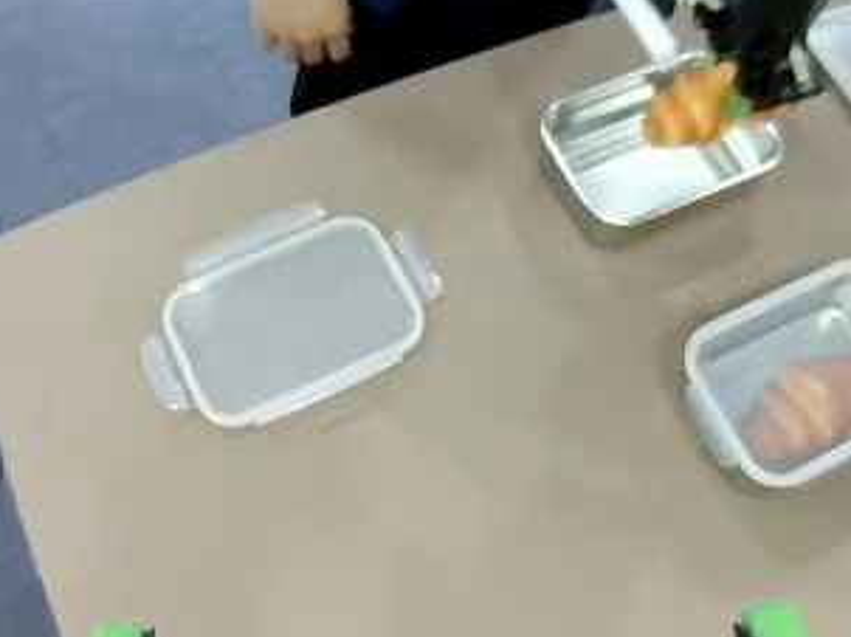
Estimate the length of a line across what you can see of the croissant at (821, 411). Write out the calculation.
Real span: about 6.8 cm
Edges: (781, 371), (845, 435)
Span in pixels = sqrt((845 - 781)^2 + (435 - 371)^2) = 91 px
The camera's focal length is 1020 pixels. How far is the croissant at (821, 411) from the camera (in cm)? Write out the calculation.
Distance from the camera = focal length * real span / span in pixels = 1020 * 6.8 / 91 = 76.2 cm
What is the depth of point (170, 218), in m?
0.819
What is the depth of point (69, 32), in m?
2.012
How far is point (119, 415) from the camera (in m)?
0.752
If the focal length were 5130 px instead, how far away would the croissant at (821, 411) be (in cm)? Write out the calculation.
Distance from the camera = focal length * real span / span in pixels = 5130 * 6.8 / 91 = 383.3 cm
